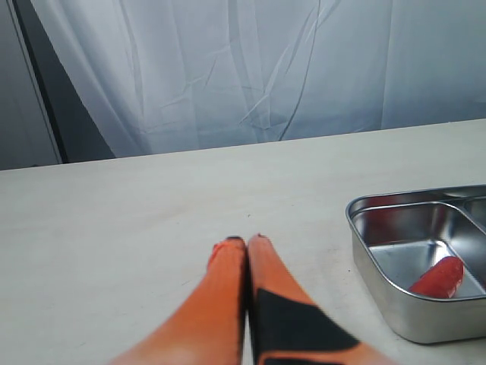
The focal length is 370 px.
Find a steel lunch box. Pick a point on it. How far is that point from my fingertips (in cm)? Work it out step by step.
Where the fingertips would meet: pixel (247, 265), depth ≈ 12.0 cm
Steel lunch box: pixel (440, 324), depth ≈ 29.7 cm
Forward = object depth - fingertip depth = 29.7 - 12.0 = 17.7 cm
Right of the fingertips ≈ 15.4 cm
Down from the fingertips ≈ 9.3 cm
Distance = √(forward² + right² + down²) = √(17.7² + 15.4² + 9.3²) = 25.2 cm
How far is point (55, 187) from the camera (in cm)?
61.5
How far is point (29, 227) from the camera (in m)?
0.514
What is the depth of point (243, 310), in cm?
9.4
